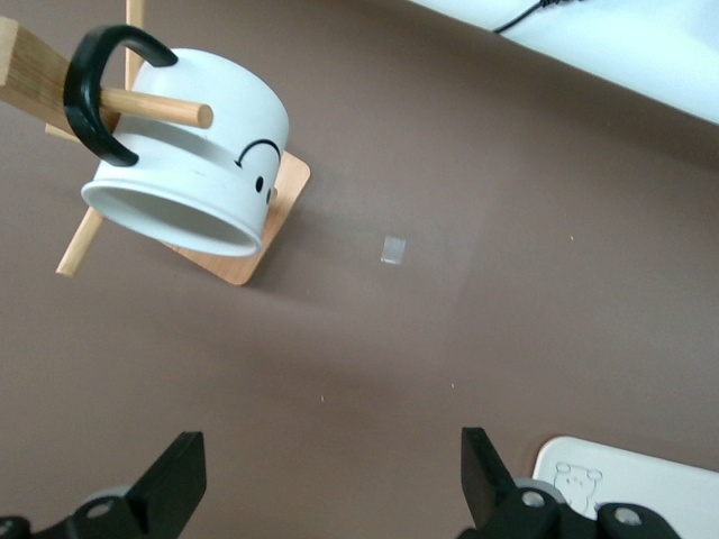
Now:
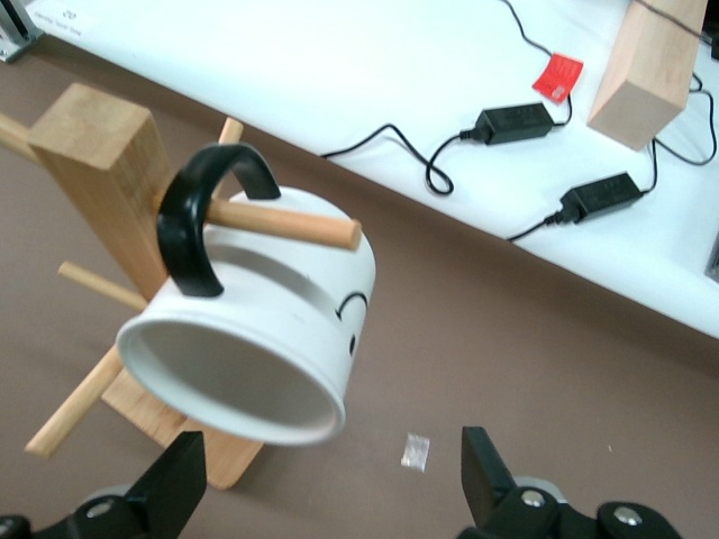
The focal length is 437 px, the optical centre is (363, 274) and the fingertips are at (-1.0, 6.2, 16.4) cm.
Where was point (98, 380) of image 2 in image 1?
[90, 223]
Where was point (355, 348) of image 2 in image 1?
[264, 186]
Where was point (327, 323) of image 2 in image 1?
[227, 173]
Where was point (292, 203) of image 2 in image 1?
[187, 67]
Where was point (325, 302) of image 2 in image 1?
[223, 156]
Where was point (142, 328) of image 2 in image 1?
[92, 191]
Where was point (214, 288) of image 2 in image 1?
[129, 158]
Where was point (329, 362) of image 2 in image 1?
[234, 204]
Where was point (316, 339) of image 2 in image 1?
[218, 188]
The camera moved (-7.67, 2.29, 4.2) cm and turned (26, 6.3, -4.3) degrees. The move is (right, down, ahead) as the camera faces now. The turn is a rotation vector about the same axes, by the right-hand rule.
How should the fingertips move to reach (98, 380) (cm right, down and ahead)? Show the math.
Match in image 1: (90, 223)
Lens distortion: small
Without the rotation = (90, 223) rotated by (-26, -6.3, 4.3) degrees = (1, 406)
Disparity in x = 1 - 98 = -97 px
Pixels from centre = 1 - 363 = -362 px
Depth = (focal length * move right - pixels from centre * move ahead) / disparity = (437 * (-7.67) - (-362) * 4.2) / (-97) = (-3351.79 - (-1520.4)) / (-97) = -1831.39 / (-97) = 18.9 cm
Right of the camera = (x - centre x) * depth / focal length = (98 - 363) * 18.9 / 437 = -11.5 cm
Down from the camera = (y - centre y) * depth / focal length = (380 - 274) * 18.9 / 437 = 4.6 cm
From the fingertips = (right, down, depth) - fingertips = (-11.5, 4.6, 18.9) - (-1.0, 6.2, 16.4) = (-10.5, -1.6, 2.5) cm
Would the fingertips close on that exact spot? no
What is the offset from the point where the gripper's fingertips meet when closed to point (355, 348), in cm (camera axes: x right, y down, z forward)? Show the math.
Match in image 1: (264, 186)
Lens distortion: small
Without the rotation = (264, 186) rotated by (-26, -6.3, 4.3) degrees = (210, 379)
Disparity in x = 210 - 355 = -145 px
Pixels from centre = 210 - 363 = -153 px
Depth = (focal length * move right - pixels from centre * move ahead) / disparity = (437 * (-7.67) - (-153) * 4.2) / (-145) = (-3351.79 - (-642.6)) / (-145) = -2709.19 / (-145) = 18.7 cm
Right of the camera = (x - centre x) * depth / focal length = (355 - 363) * 18.7 / 437 = -0.3 cm
Down from the camera = (y - centre y) * depth / focal length = (348 - 274) * 18.7 / 437 = 3.2 cm
From the fingertips = (right, down, depth) - fingertips = (-0.3, 3.2, 18.7) - (-1.0, 6.2, 16.4) = (0.7, -3.0, 2.3) cm
Would the fingertips close on that exact spot? no
